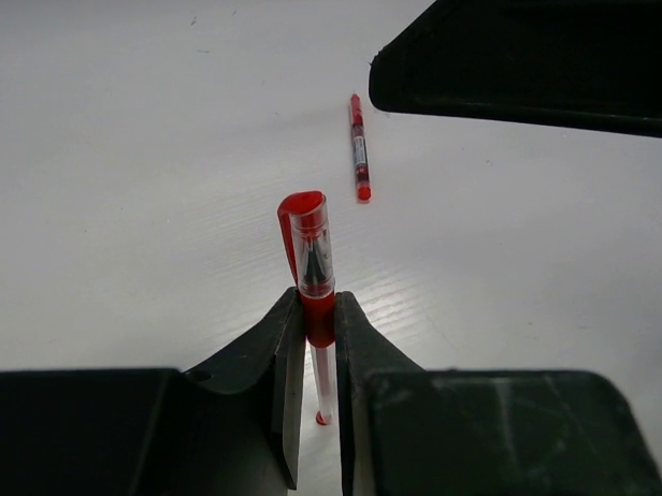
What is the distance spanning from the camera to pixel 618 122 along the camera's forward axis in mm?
91

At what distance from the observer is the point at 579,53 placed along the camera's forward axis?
3.54 inches

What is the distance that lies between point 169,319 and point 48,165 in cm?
15.1

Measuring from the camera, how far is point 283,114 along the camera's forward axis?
0.349 m

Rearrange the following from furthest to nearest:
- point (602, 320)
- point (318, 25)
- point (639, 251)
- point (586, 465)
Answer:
point (318, 25)
point (639, 251)
point (602, 320)
point (586, 465)

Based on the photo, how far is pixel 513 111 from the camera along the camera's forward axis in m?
0.099

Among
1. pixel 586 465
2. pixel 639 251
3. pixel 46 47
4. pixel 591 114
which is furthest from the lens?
pixel 46 47

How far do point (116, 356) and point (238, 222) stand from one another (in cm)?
10.8

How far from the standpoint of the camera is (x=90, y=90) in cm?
33.9

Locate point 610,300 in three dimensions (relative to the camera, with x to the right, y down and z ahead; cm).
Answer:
(19.0, 3.5, 28.0)

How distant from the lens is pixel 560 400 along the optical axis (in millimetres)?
32

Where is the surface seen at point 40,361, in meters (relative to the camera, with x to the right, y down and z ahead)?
(-0.150, 0.059, 0.216)

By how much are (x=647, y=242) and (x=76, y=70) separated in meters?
0.478

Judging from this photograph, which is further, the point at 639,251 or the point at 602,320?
the point at 639,251

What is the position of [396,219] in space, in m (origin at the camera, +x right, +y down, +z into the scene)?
(0.046, -0.020, 0.299)

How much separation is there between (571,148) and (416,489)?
41.3cm

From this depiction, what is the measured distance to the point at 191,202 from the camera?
0.286 m

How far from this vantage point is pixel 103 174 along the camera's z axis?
0.956ft

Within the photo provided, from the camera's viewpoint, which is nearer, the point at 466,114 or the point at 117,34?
the point at 466,114

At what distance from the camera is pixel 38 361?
216 mm

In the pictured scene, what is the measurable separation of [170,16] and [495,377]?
1.579 ft

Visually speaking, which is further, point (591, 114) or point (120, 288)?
point (120, 288)

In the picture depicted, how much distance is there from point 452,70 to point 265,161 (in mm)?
233
